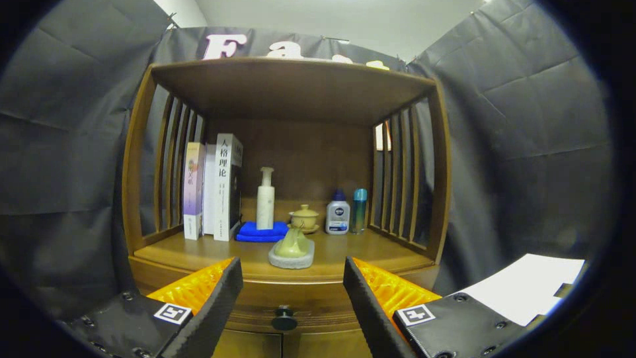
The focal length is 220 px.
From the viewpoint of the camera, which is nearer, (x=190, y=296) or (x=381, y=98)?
(x=190, y=296)

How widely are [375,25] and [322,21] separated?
646 mm

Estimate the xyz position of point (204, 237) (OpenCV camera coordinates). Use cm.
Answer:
(-25.4, 15.4, 42.8)

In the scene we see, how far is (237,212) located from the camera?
0.53m

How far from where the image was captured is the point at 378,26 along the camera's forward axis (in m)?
1.86

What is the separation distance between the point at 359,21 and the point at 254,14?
4.095 feet

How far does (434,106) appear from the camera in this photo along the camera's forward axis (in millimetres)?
365

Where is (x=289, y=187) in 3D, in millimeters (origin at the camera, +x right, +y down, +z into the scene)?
(-85, 29, 637)

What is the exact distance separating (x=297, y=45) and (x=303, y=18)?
1.23 m

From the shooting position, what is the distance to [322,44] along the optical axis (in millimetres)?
1233

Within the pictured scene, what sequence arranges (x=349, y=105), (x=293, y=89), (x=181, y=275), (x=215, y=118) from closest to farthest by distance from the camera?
(x=181, y=275)
(x=293, y=89)
(x=349, y=105)
(x=215, y=118)

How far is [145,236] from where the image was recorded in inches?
11.71

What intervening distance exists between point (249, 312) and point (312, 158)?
50.5 centimetres

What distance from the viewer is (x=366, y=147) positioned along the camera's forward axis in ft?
2.23

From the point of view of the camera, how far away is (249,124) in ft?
2.04

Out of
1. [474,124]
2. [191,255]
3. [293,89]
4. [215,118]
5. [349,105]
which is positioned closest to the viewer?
[191,255]

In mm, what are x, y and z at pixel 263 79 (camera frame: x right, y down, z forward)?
(-99, -216, 358)

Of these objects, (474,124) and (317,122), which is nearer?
(317,122)

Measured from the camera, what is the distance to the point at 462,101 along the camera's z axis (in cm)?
101.5

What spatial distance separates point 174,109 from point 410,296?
564 millimetres

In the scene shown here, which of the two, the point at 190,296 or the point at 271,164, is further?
the point at 271,164

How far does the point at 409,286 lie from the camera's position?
0.331 feet

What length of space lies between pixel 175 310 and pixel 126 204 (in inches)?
11.89
